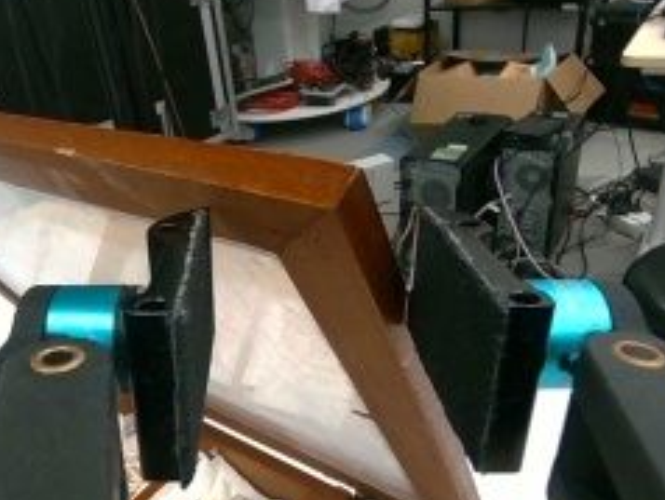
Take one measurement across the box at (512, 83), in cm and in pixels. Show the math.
Real size: about 64.8 cm
Endpoints: (418, 91), (593, 78)
Size in the image = sqrt((593 - 418)^2 + (91 - 78)^2) = 175 px
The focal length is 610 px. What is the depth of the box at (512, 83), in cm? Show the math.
Depth = focal length * real size / size in the image = 610 * 64.8 / 175 = 225.9 cm
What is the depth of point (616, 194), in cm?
190.0
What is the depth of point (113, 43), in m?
2.047
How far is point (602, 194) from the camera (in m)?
1.907
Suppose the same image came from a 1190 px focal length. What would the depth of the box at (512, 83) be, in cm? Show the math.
Depth = focal length * real size / size in the image = 1190 * 64.8 / 175 = 440.6 cm
